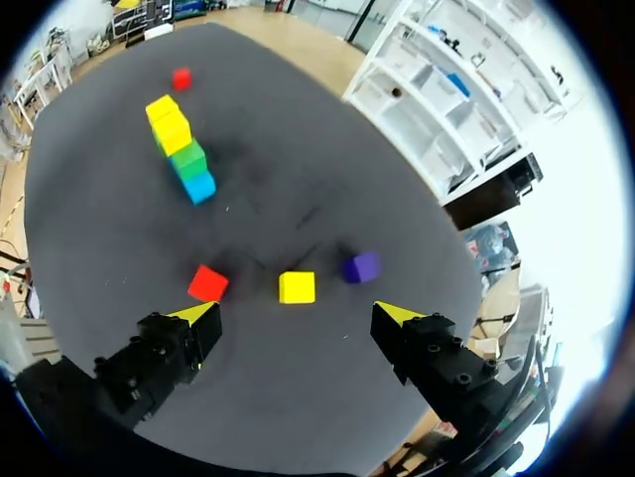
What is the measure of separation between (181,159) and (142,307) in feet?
0.544

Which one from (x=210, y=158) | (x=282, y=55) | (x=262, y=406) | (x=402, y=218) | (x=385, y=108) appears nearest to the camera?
(x=262, y=406)

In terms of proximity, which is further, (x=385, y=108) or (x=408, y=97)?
(x=408, y=97)

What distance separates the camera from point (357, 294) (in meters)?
0.251

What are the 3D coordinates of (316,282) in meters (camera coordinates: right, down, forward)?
(0.014, 0.060, 0.240)

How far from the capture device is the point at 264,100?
1.019 ft

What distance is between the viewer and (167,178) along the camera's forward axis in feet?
0.728

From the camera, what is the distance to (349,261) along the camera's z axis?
0.239 m

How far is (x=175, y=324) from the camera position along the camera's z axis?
6.8 centimetres

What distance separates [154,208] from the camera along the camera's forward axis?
207 mm

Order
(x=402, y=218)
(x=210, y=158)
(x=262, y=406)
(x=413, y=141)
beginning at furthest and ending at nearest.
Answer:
(x=413, y=141) > (x=402, y=218) > (x=210, y=158) > (x=262, y=406)

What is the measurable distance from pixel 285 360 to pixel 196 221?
7.33 inches

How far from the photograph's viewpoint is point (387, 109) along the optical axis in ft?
4.483

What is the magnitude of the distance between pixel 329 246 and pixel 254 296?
0.358ft

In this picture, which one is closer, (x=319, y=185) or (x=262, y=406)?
(x=262, y=406)

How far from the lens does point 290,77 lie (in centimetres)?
35.5

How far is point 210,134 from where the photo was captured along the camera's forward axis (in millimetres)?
260

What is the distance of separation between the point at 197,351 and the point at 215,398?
0.551 ft

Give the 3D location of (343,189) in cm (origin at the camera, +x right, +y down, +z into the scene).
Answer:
(5.7, -6.1, 29.5)

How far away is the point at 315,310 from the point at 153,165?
281 mm

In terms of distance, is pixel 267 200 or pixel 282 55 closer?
pixel 267 200

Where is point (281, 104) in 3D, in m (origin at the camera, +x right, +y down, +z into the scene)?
(-0.039, -0.221, 0.317)

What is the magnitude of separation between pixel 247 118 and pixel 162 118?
0.159 m
